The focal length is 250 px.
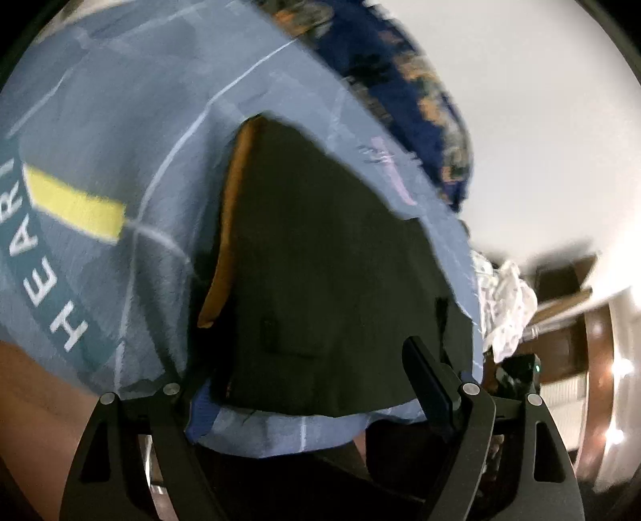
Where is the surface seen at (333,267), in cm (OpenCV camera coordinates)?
(0.8, -0.2, 16.0)

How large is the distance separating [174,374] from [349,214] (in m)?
0.155

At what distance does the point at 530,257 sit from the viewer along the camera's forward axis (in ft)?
3.813

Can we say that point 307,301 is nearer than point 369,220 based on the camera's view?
Yes

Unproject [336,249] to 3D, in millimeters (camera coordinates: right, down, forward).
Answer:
(10, -14, 164)

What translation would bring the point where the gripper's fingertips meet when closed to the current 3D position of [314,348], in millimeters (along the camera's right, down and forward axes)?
(-4, 9, 4)

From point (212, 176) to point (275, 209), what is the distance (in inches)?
1.65

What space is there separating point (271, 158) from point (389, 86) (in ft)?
1.286

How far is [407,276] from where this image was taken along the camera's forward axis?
25.4 cm

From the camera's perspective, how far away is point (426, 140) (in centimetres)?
45.7

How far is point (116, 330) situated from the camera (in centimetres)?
7.9

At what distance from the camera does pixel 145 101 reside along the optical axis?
0.292 ft

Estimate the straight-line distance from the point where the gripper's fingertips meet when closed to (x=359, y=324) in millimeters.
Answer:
49

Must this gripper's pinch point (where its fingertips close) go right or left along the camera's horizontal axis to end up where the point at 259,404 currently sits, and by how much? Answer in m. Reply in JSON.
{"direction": "left", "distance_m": 0.028}

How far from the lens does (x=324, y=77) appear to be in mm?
303

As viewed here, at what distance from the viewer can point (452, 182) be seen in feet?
1.927

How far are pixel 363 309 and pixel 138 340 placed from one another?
14.7 cm

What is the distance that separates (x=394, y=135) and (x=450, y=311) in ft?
1.221

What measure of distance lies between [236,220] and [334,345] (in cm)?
9.3

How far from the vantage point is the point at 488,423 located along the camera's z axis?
0.051 meters

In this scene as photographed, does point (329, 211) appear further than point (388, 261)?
No

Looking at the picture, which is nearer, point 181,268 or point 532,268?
point 181,268

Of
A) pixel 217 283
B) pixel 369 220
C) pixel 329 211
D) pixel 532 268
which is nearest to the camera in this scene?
pixel 217 283

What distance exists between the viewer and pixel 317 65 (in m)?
0.300

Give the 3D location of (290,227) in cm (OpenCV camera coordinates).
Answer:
(-1.7, -2.5, 13.8)

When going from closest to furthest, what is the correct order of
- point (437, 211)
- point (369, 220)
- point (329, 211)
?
point (329, 211) → point (369, 220) → point (437, 211)

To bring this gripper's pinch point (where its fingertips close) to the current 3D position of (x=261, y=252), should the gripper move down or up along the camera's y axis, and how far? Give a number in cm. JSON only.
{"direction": "up", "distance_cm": 4.4}
